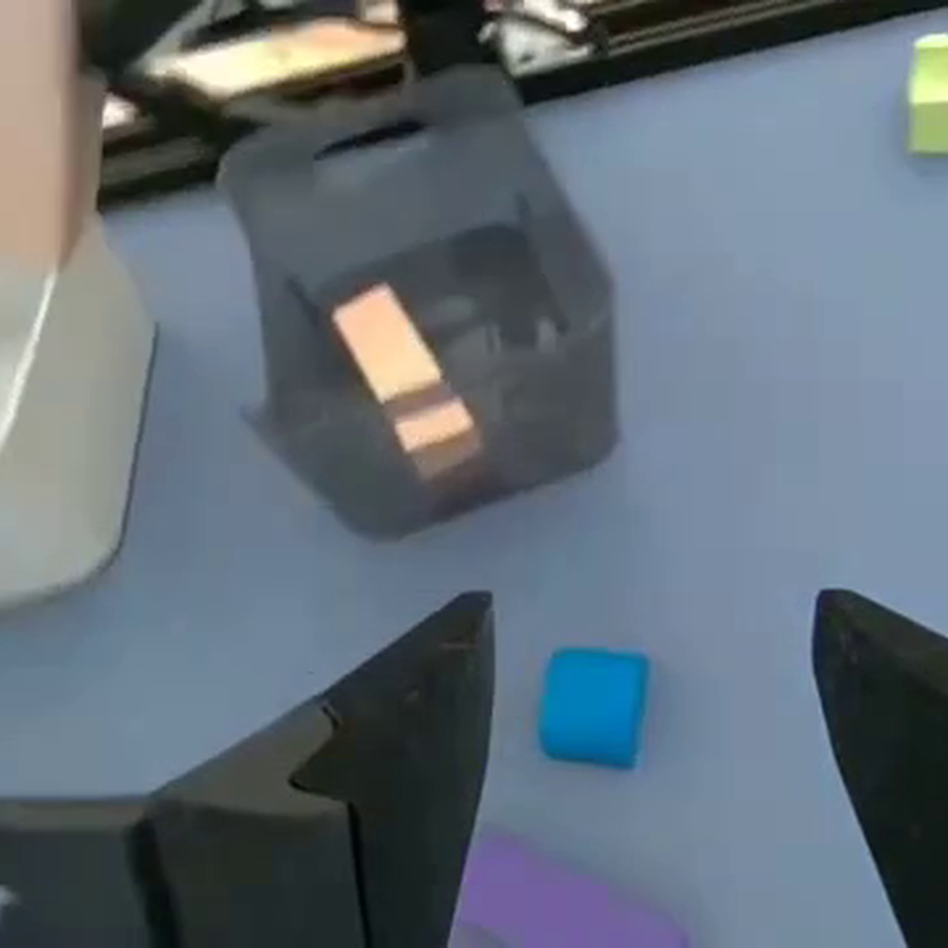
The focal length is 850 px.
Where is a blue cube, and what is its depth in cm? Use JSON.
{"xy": [593, 709], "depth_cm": 27.3}
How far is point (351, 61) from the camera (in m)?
0.54
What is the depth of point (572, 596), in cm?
31.7
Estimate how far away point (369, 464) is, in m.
0.30
